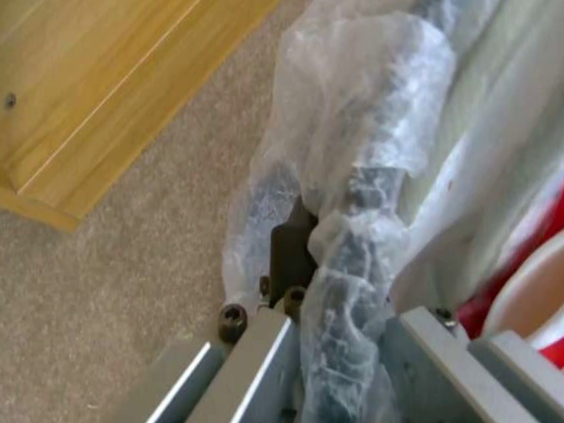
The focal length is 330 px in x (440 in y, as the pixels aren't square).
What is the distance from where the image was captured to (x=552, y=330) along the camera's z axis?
122 millimetres

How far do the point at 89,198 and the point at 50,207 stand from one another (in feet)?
0.14

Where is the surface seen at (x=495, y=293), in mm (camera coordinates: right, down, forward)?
(101, 29, 151)

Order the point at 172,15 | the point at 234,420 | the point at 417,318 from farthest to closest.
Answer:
1. the point at 172,15
2. the point at 417,318
3. the point at 234,420

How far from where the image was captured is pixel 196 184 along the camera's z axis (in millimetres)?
390

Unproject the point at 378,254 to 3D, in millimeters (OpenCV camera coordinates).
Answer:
(28, 9, 95)

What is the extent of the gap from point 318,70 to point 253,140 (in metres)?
0.27

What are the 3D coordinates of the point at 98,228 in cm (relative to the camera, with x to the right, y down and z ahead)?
(-22.1, 1.5, 38.8)

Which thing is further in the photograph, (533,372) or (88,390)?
(88,390)

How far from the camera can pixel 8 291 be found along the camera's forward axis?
1.251 feet

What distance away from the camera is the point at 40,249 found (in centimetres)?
38.8

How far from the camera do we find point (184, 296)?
367 millimetres

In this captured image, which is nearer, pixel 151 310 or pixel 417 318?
pixel 417 318

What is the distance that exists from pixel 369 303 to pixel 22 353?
1.431ft

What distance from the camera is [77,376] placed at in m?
0.36

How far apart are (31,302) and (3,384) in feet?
0.24

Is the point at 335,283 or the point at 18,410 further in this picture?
the point at 18,410

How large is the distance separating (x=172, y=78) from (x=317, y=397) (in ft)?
1.15

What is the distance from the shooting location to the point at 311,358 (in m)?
0.09

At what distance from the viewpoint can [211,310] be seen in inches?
14.22

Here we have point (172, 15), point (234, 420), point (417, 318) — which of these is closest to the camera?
point (234, 420)

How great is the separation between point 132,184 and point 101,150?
0.163 ft

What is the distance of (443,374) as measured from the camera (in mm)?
72
